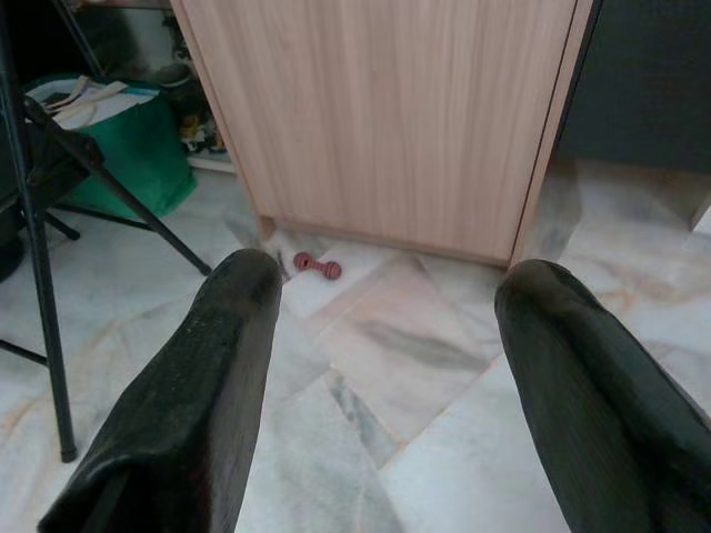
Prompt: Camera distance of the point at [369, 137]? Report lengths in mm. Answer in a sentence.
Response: From the viewpoint of this photo, the point at [369, 137] is 745 millimetres away.

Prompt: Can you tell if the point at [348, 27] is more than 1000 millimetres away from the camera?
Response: Nope

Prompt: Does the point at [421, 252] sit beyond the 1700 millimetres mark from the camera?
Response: Nope

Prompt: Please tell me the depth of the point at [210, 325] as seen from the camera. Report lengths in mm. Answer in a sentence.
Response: The distance from the camera to the point at [210, 325] is 69 millimetres.

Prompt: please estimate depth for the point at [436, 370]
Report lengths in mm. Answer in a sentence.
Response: In this image, the depth of the point at [436, 370] is roughly 823 millimetres.

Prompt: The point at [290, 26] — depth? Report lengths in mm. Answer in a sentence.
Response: From the viewpoint of this photo, the point at [290, 26] is 638 millimetres away.

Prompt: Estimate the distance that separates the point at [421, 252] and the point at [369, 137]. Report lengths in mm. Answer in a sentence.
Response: A straight line from the point at [421, 252] to the point at [369, 137] would be 342 millimetres long.

